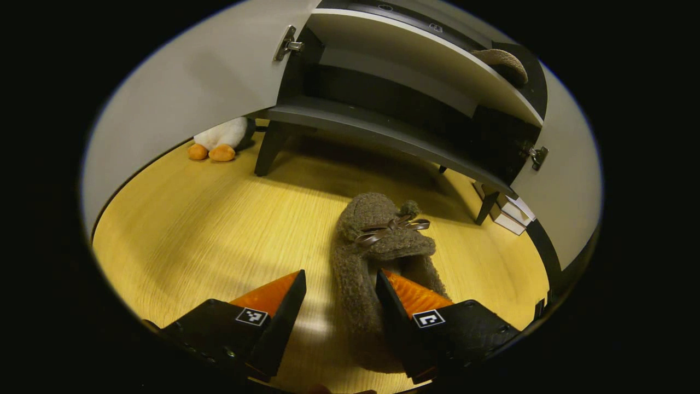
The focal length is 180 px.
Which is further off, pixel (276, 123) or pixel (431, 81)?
pixel (431, 81)
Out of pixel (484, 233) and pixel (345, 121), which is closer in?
pixel (345, 121)
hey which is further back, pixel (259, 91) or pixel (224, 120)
pixel (259, 91)
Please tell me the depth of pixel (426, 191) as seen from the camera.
around 14.4 inches
